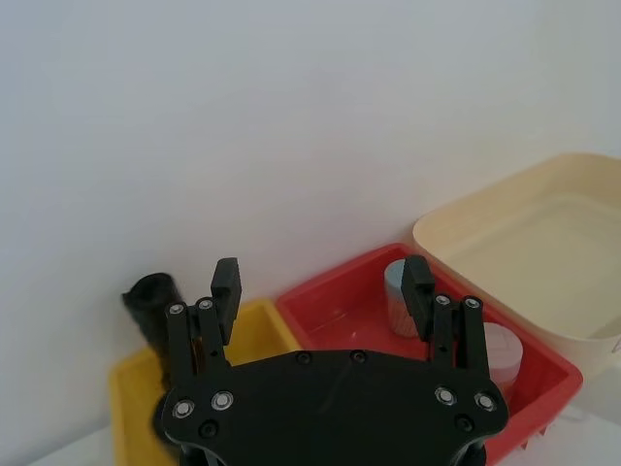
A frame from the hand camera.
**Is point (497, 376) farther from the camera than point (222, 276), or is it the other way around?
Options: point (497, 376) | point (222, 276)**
point (497, 376)

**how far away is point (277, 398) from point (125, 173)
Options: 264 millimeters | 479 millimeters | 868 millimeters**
264 millimeters

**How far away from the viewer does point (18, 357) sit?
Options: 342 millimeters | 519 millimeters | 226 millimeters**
342 millimeters

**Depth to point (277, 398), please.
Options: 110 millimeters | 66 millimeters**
110 millimeters

